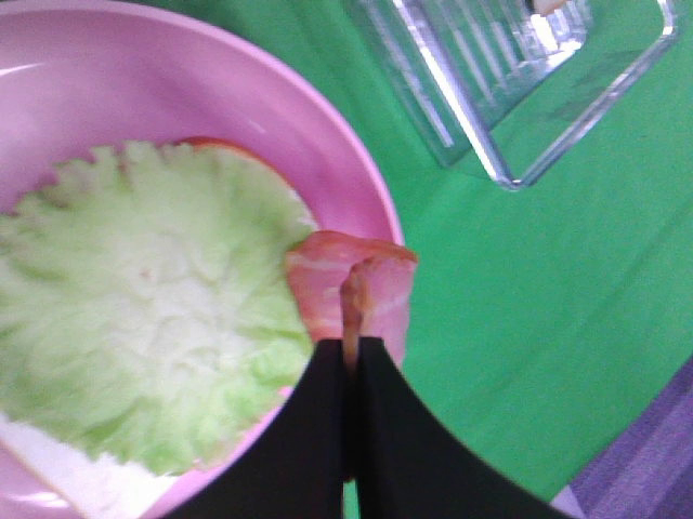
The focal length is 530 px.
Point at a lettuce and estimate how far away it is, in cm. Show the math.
Position in the image: (155, 335)
Edges: (149, 469), (160, 147)
Size in the image = √((160 - 149)² + (469 - 147)²) = 322 px
Physical size ≈ 11.3 cm
Depth = focal length · physical size / size in the image = 530 · 11.3 / 322 = 18.6 cm
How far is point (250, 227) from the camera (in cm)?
19.1
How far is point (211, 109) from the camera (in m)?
0.197
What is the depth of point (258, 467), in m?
0.071
